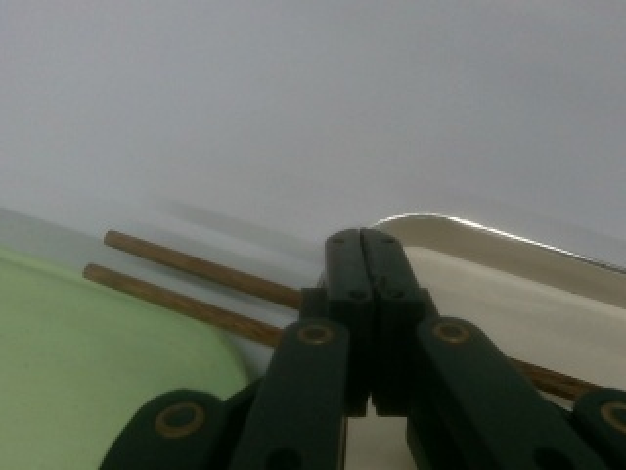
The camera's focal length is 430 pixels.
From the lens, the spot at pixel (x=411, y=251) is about 5 inches away.
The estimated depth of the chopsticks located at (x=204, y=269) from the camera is 5 inches.
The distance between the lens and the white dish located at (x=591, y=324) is 5 inches.
